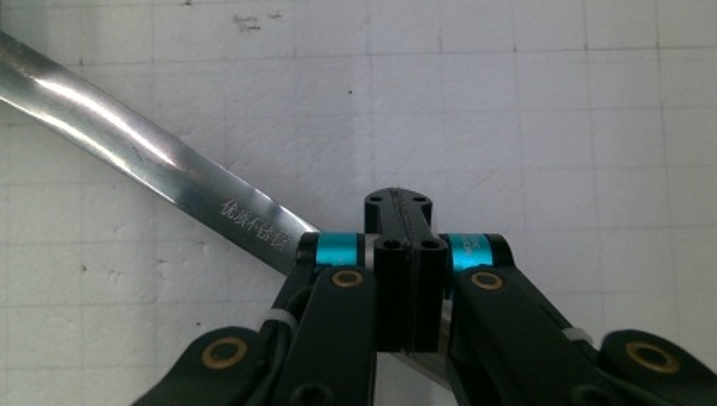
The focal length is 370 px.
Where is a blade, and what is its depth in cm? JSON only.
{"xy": [43, 88], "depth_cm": 10.1}
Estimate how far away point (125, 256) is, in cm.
11.7
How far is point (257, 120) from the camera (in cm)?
11.9
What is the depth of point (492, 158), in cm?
11.8
